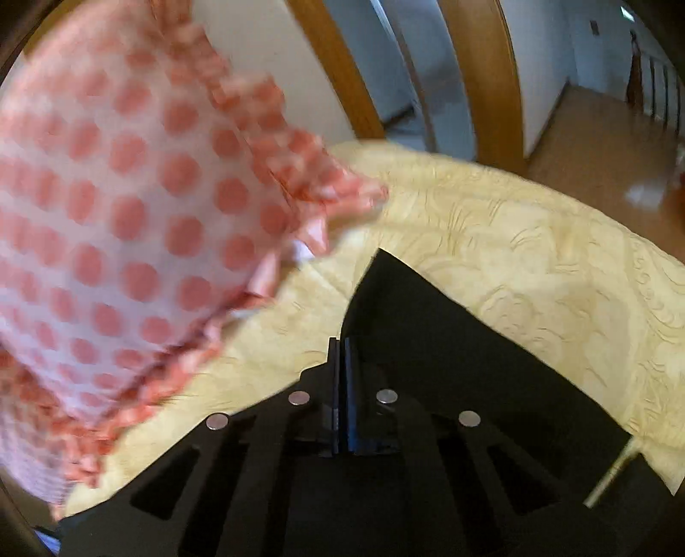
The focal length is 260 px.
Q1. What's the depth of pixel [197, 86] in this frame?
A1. about 13.6 cm

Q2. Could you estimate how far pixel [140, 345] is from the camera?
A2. about 15.7 cm

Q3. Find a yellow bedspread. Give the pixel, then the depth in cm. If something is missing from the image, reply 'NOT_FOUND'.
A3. [535, 266], 11.8 cm

